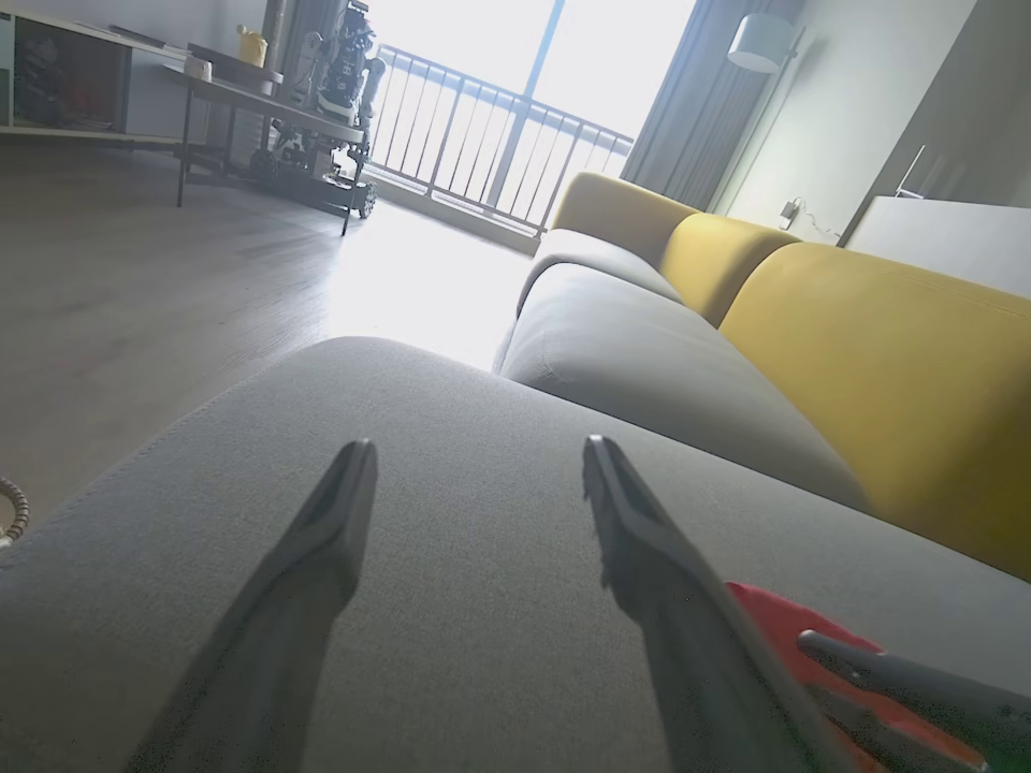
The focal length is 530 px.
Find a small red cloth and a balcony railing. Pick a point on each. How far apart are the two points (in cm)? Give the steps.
Small red cloth: at (783, 618), depth ≈ 24.8 cm
Balcony railing: at (473, 143), depth ≈ 355.7 cm
Gap across the image ≈ 168.1 cm
Depth gap = 355.7 − 24.8 = 330.9 cm
Total distance = √(gap across the image² + depth gap²) = √(168.1² + 330.9²) = 371.2 cm
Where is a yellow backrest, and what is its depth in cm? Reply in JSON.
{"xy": [978, 395], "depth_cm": 69.6}
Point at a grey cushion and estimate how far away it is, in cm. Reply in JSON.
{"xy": [488, 667], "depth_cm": 25.1}
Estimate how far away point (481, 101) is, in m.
3.465
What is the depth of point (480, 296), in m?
2.199
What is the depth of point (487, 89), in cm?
342.7
